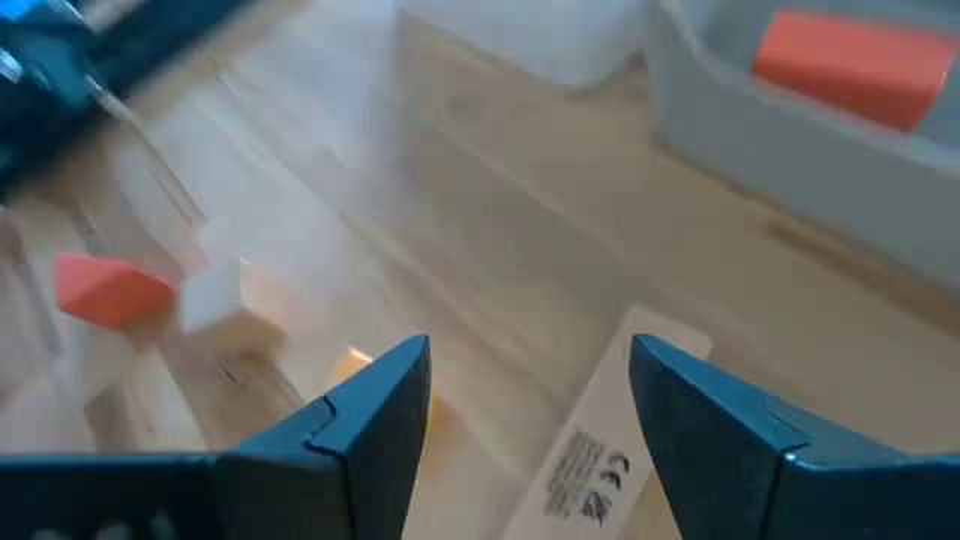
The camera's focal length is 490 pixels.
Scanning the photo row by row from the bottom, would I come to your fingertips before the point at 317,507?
no

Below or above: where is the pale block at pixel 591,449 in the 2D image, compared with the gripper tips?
below

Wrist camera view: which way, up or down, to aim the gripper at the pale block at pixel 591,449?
down

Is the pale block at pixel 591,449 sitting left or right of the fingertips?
right

